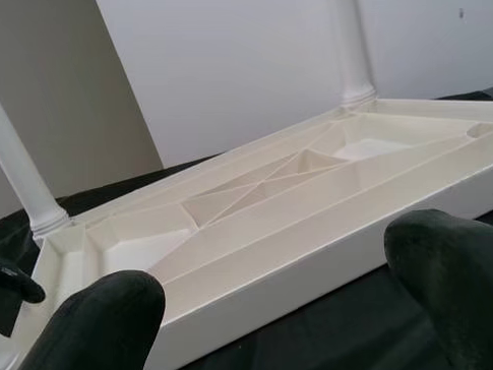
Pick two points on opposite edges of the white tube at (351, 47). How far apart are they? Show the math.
Real size ≈ 3.8 cm
Opposite edges: (336, 49), (364, 46)
Size in pixels = √((364 − 336)² + (49 − 46)²) = 28 px
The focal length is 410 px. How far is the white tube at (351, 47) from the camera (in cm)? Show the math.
Distance = focal length × real size / size in pixels = 410 × 3.8 / 28 = 55.6 cm
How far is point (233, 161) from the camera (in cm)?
48.6
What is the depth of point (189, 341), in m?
0.220
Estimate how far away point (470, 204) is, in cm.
25.8
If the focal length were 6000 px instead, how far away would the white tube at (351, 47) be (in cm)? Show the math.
Distance = focal length × real size / size in pixels = 6000 × 3.8 / 28 = 814.3 cm
